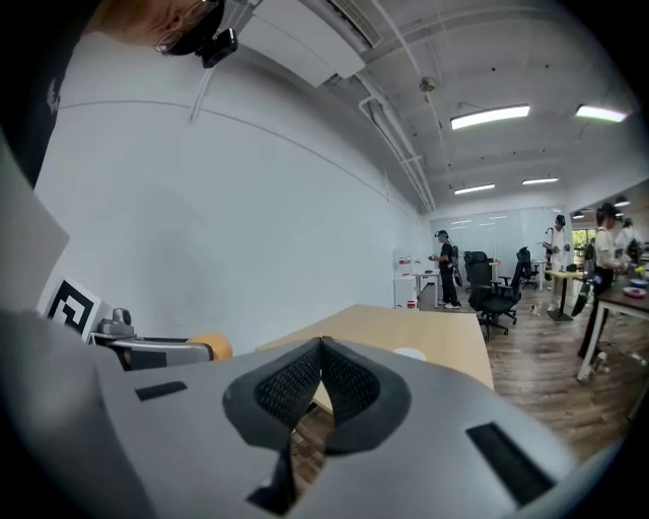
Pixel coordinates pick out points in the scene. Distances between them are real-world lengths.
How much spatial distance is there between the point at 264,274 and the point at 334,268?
0.564 m

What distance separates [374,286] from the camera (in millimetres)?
1662

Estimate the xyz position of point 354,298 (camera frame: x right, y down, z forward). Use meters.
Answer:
(0.271, 0.352, 1.356)

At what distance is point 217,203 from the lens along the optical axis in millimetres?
603

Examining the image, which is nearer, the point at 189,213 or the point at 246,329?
the point at 189,213

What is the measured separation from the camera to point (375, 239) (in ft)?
5.740

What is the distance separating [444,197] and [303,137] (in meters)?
4.809

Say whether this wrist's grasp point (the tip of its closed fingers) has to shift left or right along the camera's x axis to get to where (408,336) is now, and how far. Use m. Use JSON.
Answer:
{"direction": "right", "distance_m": 0.444}

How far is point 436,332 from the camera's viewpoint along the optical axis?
0.661 meters

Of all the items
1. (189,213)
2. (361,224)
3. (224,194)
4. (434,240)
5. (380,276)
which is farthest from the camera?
(434,240)

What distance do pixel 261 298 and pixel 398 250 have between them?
1963 millimetres

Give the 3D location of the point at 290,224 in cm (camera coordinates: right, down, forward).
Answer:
(-20.8, -21.7, 90.7)

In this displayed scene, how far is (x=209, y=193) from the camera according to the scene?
0.573 m

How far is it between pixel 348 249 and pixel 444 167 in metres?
4.194

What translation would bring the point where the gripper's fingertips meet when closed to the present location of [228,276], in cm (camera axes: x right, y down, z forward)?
(-43.7, 2.2, 53.1)

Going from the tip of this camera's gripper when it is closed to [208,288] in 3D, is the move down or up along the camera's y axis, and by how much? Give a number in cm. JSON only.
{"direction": "down", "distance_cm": 7.1}

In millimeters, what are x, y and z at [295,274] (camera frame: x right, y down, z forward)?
(-177, 86, 916)

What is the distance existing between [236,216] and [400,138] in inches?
90.47

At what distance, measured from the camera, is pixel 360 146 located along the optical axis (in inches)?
66.95

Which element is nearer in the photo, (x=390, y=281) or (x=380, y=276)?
(x=380, y=276)

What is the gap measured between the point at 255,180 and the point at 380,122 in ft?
5.049

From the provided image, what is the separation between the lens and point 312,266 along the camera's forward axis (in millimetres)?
1020

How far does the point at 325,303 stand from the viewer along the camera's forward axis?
1.085 m

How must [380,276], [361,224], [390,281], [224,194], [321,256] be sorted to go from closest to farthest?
[224,194], [321,256], [361,224], [380,276], [390,281]

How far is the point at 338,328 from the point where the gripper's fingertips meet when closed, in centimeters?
87.0

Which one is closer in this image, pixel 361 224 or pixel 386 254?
pixel 361 224

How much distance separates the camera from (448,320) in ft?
2.476
